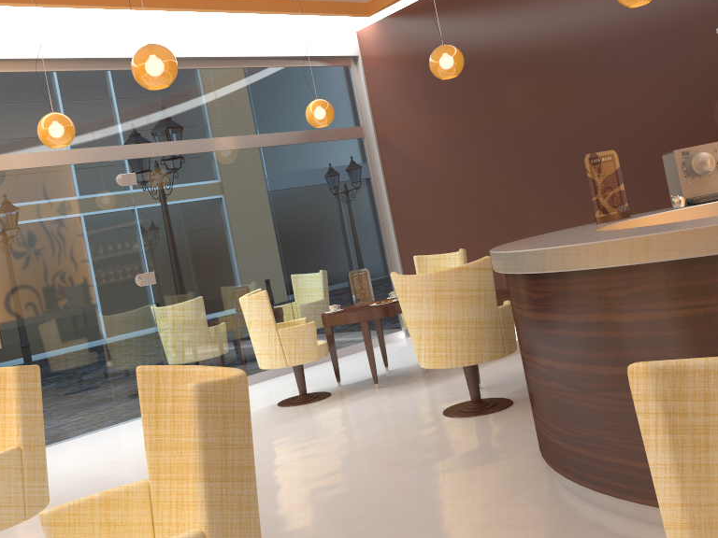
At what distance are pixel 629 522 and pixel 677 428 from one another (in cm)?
230

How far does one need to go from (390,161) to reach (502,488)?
647 cm

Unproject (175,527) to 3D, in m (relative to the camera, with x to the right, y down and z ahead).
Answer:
(-0.55, 0.77, 2.50)

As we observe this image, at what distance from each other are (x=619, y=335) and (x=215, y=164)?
20.4 ft

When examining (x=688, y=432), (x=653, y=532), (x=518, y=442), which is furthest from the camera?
(x=518, y=442)

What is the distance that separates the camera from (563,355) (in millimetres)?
3471

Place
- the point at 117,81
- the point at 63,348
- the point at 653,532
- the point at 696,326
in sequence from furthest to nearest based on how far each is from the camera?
the point at 117,81
the point at 63,348
the point at 653,532
the point at 696,326

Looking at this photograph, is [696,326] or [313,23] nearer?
[696,326]

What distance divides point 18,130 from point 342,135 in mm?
3844

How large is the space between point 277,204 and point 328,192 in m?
0.76

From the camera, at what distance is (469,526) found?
3565mm

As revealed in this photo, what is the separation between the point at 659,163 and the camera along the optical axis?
717cm

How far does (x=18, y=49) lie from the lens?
7.36m

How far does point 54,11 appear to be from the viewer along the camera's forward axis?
741 cm

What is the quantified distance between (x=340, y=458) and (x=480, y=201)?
15.2ft

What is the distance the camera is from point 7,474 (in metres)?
3.53

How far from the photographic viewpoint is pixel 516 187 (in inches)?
340

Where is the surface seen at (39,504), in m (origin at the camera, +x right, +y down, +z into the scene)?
(-1.43, 1.05, 3.69)

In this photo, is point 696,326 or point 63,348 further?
point 63,348

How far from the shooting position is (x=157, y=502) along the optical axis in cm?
251

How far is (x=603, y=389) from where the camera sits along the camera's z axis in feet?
10.8

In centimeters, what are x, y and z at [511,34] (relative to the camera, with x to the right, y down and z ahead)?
(153, -236, 832)

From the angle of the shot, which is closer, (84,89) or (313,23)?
(84,89)
